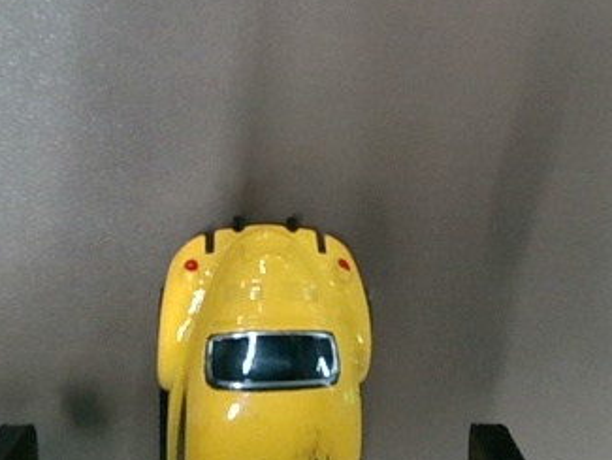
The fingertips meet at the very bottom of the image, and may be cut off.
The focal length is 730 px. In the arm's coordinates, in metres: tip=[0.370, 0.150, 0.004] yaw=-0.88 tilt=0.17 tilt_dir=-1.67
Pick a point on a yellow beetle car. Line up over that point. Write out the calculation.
Yellow beetle car: at (264, 325)
Going straight down, the gripper lands at: (255, 439)
Offset right in the image ≈ 0.001 m
Offset up in the image ≈ 0.038 m
Image right, in the arm's axes = (cos(yaw), sin(yaw)) = (cos(-0.88), sin(-0.88)) = (0.637, -0.771)
Image up, in the arm's axes = (-sin(yaw), cos(yaw)) = (0.771, 0.637)
Move = offset right × image right + offset up × image up = 0.001 × (0.637, -0.771) + 0.038 × (0.771, 0.637) = (0.030, 0.023) m
Goal = tip + move = (0.370, 0.150) + (0.030, 0.023) = (0.400, 0.173) m
Distance to move = √(0.030² + 0.023²) = 0.038 m
Lined up before moving (within 0.02 m)? 0.038 ≥ 0.02, so no
